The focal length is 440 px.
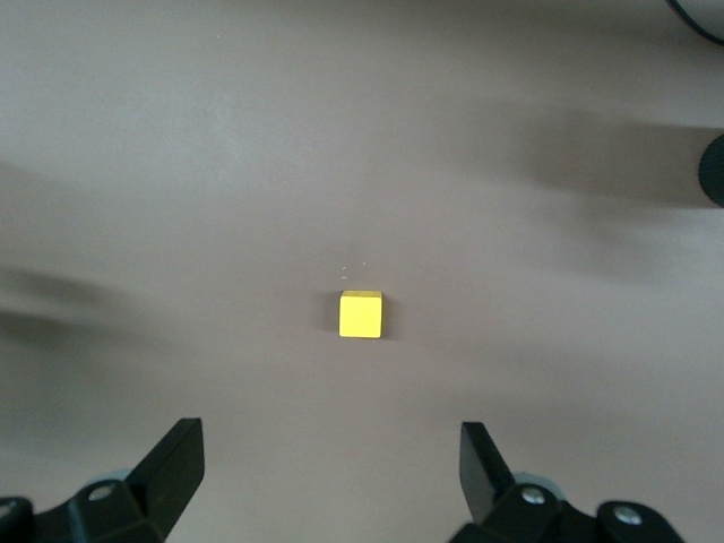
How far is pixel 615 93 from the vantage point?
20.64 inches

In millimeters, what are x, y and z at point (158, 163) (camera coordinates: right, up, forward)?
(-266, 142, 563)

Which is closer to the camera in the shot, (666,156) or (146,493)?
(146,493)

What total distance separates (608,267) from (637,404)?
0.618 feet

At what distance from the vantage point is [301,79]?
0.541 metres

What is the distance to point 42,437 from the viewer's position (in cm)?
62.2

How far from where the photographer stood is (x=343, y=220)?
56.1 cm

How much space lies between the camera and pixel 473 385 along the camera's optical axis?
1.901 ft

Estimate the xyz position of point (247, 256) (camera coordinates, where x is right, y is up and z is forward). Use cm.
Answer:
(-15.4, 2.2, 57.3)

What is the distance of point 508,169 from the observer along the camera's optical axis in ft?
1.779

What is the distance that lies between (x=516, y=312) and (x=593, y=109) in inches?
10.49

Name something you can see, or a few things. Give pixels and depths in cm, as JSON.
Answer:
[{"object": "block", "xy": [360, 316], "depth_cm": 52.6}]

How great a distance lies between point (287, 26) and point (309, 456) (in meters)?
0.561

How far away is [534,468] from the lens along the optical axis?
0.590m

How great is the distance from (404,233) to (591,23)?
0.333 metres

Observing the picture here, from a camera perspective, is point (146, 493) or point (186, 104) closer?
point (146, 493)

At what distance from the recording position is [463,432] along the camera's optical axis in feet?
0.459

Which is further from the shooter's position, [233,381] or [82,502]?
[233,381]
